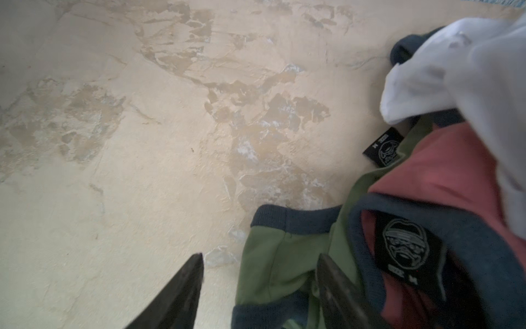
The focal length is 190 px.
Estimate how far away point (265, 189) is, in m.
0.163
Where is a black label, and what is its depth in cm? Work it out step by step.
Pixel: (384, 148)
Edges: (373, 163), (401, 134)
Size in the image = √((401 − 373)² + (163 − 134)²) = 40 px
True size ≈ 3.8 cm
Depth = focal length × true size / size in the image = 190 × 3.8 / 40 = 18.1 cm
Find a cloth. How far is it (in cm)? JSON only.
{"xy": [273, 257], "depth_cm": 12.5}
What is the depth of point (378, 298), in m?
0.117
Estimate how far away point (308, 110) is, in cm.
18.5
